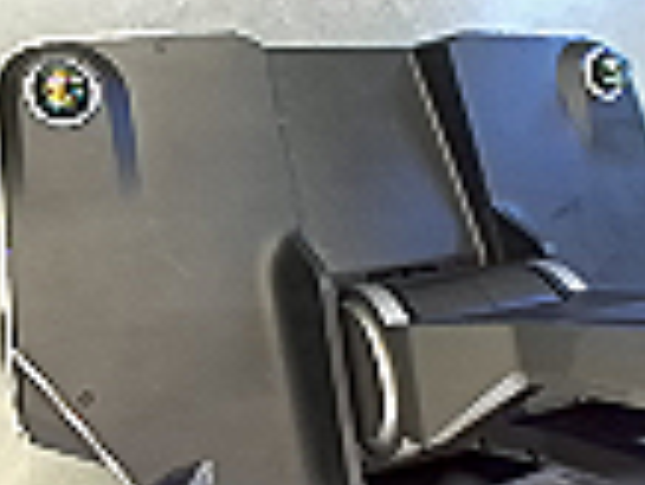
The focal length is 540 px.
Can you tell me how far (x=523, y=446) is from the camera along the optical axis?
0.315 meters

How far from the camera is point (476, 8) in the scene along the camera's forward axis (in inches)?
37.20

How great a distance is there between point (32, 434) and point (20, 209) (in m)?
0.170

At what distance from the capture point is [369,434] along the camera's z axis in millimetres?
377

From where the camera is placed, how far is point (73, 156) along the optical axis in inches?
15.94

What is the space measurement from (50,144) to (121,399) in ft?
0.659

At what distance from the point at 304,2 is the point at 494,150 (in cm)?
43.9

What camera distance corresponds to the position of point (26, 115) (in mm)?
397

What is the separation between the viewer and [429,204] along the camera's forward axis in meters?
0.539

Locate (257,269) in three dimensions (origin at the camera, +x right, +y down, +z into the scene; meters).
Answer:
(-0.052, 0.021, 0.422)

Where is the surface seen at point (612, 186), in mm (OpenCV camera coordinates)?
(299, -58, 580)

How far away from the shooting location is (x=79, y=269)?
0.388m

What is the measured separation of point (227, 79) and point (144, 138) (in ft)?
0.298

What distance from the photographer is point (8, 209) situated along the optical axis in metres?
0.382

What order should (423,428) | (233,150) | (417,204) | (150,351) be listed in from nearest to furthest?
(423,428) < (150,351) < (233,150) < (417,204)

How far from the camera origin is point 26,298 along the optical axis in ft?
1.224

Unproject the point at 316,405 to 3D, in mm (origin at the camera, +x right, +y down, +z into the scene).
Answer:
(-5, 120, 395)

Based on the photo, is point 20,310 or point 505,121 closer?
point 20,310

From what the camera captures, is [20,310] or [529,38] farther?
[529,38]

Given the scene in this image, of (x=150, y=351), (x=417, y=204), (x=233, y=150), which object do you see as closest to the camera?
(x=150, y=351)

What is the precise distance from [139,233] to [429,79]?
34.7cm

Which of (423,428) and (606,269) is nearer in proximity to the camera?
(423,428)

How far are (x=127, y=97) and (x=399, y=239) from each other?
272 millimetres
